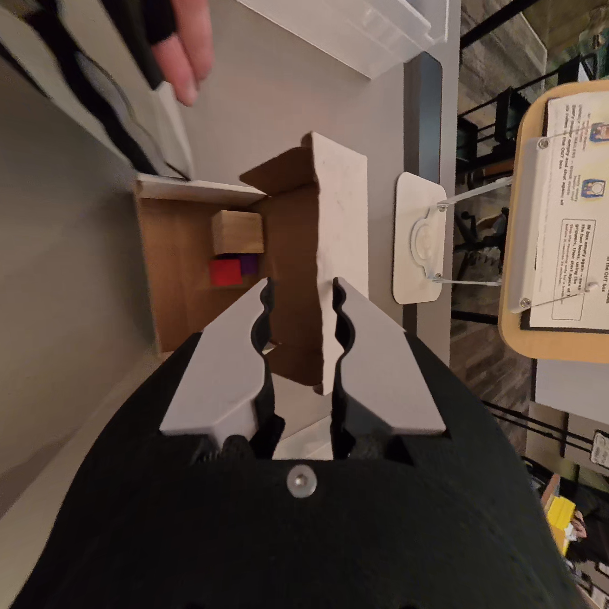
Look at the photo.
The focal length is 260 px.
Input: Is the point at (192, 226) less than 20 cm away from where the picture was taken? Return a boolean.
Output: False
